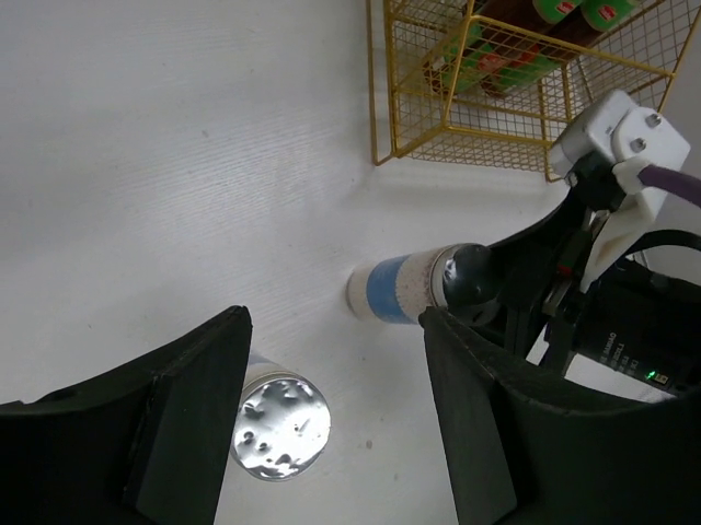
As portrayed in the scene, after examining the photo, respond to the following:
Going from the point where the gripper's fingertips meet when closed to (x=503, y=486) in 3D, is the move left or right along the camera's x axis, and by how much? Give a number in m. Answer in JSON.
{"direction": "right", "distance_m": 0.032}

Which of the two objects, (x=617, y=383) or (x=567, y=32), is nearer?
(x=567, y=32)

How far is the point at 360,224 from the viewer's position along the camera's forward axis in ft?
1.411

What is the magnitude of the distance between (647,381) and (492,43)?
283mm

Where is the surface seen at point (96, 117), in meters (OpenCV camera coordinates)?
(-0.205, -0.121, 0.338)

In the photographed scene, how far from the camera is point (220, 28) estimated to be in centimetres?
38.5

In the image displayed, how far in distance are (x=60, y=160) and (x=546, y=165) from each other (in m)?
0.522

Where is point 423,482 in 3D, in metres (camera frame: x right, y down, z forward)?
(0.071, 0.219, 0.435)

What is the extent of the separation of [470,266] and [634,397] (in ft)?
1.507

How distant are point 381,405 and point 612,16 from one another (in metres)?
0.394

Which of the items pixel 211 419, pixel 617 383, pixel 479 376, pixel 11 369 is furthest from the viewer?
pixel 617 383

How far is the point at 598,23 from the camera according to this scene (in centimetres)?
35.1

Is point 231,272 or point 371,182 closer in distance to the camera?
point 231,272

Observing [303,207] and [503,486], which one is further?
[303,207]

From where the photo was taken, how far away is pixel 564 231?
250mm

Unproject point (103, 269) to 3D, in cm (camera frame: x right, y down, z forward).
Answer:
(-19.5, 0.1, 33.2)

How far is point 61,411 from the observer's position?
0.058m

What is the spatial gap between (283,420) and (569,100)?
546 millimetres

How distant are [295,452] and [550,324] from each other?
155 millimetres

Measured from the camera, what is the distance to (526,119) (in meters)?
0.536

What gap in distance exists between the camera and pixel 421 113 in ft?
1.534

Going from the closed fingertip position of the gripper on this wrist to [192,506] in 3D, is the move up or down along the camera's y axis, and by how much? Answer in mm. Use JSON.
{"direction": "down", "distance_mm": 38}

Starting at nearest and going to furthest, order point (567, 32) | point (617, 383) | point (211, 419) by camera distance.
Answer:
1. point (211, 419)
2. point (567, 32)
3. point (617, 383)

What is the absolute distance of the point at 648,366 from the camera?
0.683 feet

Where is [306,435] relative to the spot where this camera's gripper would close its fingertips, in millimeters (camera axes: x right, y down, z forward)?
(-21, 78, 91)

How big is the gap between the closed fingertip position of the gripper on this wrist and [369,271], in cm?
25.8

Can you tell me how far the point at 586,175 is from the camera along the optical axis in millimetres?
178
